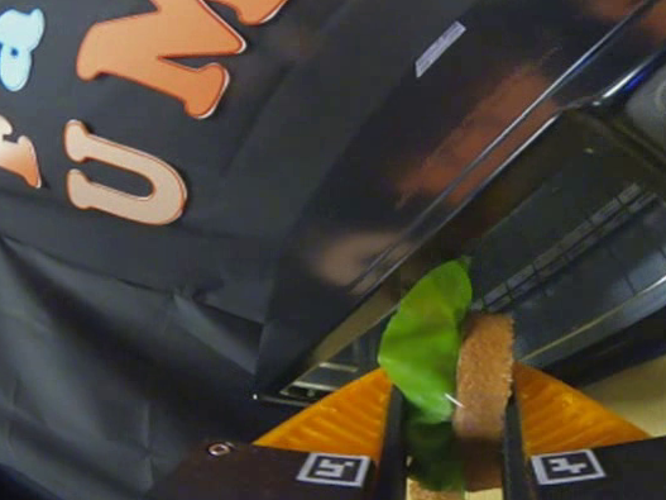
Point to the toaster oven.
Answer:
(568, 170)

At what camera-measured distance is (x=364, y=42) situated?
1.397 ft

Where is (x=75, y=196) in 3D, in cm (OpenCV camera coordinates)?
(-47.3, -8.4, 56.9)

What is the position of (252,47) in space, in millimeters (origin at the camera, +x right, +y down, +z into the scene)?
(-104, -242, 420)

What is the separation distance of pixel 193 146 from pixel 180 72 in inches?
4.80

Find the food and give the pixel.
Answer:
(466,372)

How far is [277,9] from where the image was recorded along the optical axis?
38.3cm

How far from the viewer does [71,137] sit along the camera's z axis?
47.6 cm

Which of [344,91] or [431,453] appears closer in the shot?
[431,453]

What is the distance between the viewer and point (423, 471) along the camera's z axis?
10.6 centimetres

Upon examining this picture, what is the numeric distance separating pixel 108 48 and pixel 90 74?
0.050 metres

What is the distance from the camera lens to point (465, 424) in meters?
0.101

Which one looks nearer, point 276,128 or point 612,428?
point 612,428

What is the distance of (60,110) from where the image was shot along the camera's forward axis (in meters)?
0.437

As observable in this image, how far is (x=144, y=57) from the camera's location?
0.404 meters

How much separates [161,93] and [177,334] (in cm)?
61.3

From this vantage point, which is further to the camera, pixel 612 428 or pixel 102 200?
pixel 102 200

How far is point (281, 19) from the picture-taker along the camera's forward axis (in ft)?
1.295

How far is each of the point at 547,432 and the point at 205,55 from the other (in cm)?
49.5
